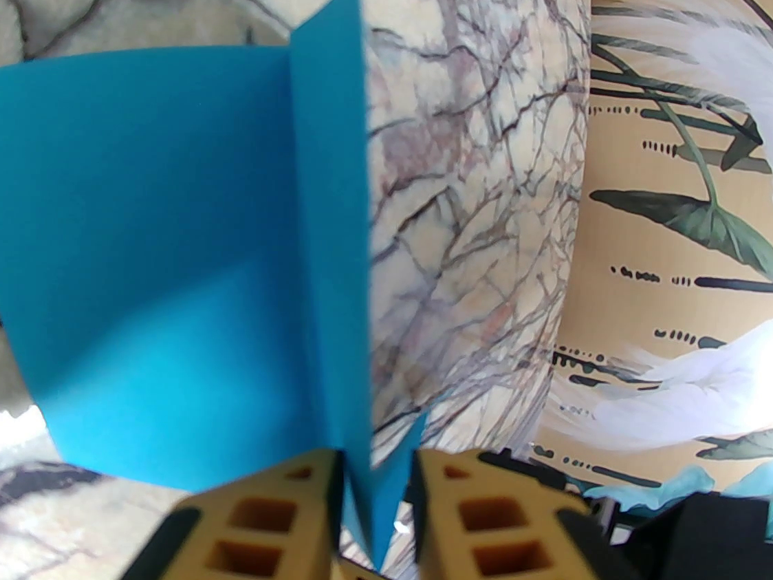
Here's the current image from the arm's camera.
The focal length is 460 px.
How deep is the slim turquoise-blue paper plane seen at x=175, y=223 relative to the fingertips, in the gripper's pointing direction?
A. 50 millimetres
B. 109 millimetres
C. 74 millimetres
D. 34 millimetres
D
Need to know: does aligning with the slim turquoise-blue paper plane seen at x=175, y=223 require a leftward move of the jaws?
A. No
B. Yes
B
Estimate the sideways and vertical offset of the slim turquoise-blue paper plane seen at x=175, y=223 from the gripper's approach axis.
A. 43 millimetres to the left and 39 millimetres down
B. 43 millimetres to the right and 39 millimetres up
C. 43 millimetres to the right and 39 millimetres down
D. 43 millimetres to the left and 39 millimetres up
D
